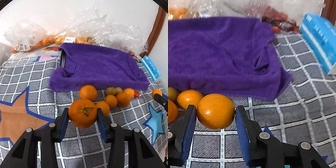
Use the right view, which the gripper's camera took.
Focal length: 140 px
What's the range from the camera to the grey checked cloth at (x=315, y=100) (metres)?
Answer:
Roughly 0.219 m from the viewpoint.
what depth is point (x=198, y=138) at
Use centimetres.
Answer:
I'd estimate 16.6 cm.
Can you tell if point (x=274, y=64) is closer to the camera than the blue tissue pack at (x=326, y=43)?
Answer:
Yes.
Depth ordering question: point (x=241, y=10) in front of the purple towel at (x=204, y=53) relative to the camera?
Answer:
No.
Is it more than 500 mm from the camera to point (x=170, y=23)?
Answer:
No.
